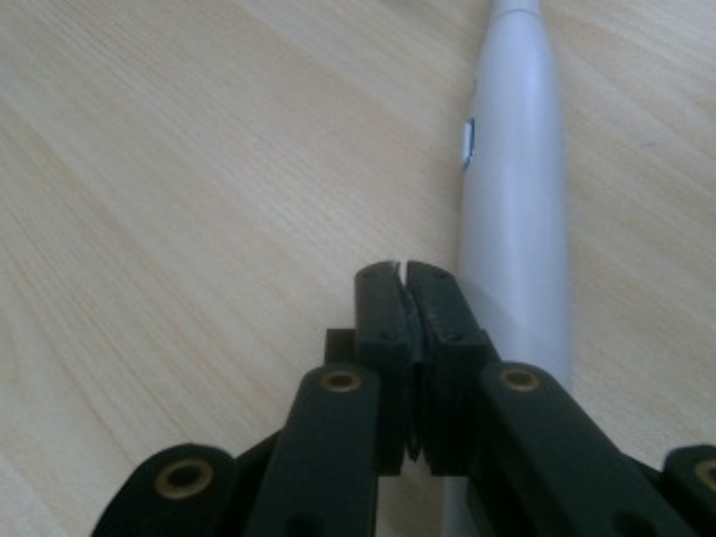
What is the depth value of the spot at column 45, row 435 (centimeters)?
about 12.2 centimeters

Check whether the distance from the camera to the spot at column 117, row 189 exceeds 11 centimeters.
yes

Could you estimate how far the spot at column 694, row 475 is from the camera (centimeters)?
about 5.6 centimeters

